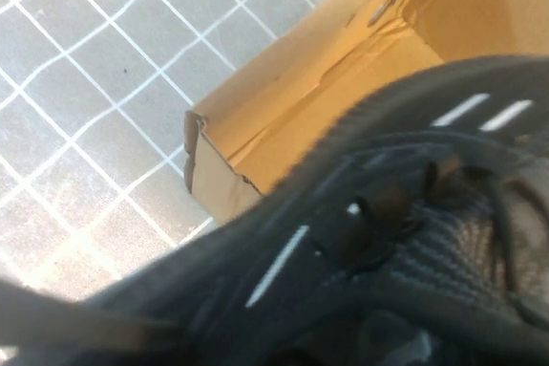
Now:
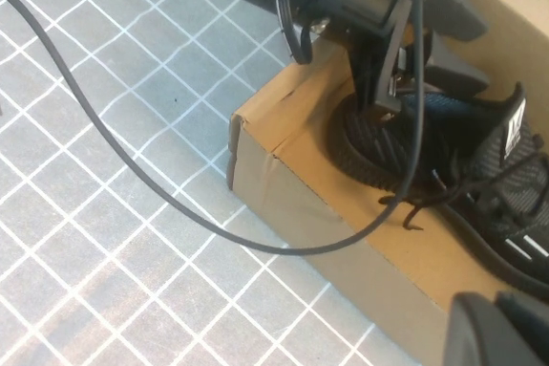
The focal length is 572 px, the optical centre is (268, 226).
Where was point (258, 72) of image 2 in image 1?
[236, 39]
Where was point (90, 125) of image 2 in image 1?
[8, 99]
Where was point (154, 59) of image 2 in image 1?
[99, 13]
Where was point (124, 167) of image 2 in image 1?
[52, 159]
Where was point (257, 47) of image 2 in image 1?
[237, 4]
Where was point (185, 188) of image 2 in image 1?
[132, 194]
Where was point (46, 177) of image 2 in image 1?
out of view
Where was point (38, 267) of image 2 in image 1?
out of view
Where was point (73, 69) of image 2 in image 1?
out of view
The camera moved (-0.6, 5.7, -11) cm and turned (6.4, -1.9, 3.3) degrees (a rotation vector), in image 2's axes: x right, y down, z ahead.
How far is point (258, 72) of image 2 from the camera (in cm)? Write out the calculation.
Match in image 1: (236, 39)
Lens distortion: small
Without the rotation = (236, 39) rotated by (-6.4, 1.9, -3.3) degrees = (247, 109)
Disparity in y = 109 - 72 = 37 px
Pixels from centre = 109 - 226 = -117 px
Depth = (focal length * move down - pixels from centre * move ahead) / disparity = (572 * 5.7 - (-117) * (-11)) / 37 = (3260.4 - 1287) / 37 = 1973.4 / 37 = 53.3 cm
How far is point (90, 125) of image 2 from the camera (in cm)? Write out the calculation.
Match in image 1: (8, 99)
Lens distortion: small
Without the rotation = (8, 99) rotated by (-6.4, 1.9, -3.3) degrees = (30, 180)
Disparity in x = 30 - 90 = -60 px
Pixels from centre = 30 - 268 = -238 px
Depth = (focal length * move right - pixels from centre * move ahead) / disparity = (572 * (-0.6) - (-238) * (-11)) / (-60) = (-343.2 - 2618) / (-60) = -2961.2 / (-60) = 49.4 cm
